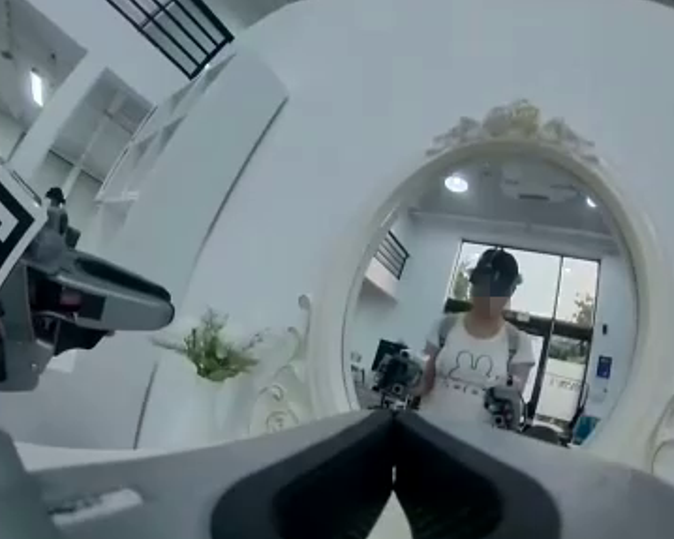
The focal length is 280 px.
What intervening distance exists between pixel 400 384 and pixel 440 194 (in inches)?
13.86

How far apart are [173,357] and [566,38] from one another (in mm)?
1347

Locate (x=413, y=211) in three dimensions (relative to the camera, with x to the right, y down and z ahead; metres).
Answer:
(0.146, -0.113, 0.523)

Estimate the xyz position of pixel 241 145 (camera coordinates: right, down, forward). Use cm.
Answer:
(-34.4, -42.6, 94.9)

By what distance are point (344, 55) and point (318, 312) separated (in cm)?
102.0

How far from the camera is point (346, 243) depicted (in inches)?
20.92

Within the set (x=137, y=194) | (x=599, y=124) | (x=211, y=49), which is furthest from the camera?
(x=211, y=49)

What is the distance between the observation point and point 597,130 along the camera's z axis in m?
0.340

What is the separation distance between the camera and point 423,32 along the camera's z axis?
0.759 meters

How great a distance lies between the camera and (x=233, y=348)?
0.536 meters

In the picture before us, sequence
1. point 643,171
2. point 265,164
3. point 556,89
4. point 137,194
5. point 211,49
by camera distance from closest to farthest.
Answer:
point 643,171
point 556,89
point 137,194
point 265,164
point 211,49

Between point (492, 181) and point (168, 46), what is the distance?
11.227ft

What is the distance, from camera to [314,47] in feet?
3.844

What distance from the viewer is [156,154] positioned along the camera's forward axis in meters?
0.817

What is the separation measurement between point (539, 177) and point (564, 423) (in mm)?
404

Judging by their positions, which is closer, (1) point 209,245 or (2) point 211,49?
(1) point 209,245

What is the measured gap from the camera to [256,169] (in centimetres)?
91.0

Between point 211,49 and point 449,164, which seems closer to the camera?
point 449,164

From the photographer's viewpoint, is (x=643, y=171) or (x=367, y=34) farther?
(x=367, y=34)

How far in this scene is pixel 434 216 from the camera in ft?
1.647

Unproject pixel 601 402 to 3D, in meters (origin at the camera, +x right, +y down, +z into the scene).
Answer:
(0.337, 0.182, 0.250)

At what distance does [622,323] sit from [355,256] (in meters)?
0.447

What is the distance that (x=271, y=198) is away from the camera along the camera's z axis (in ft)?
2.569
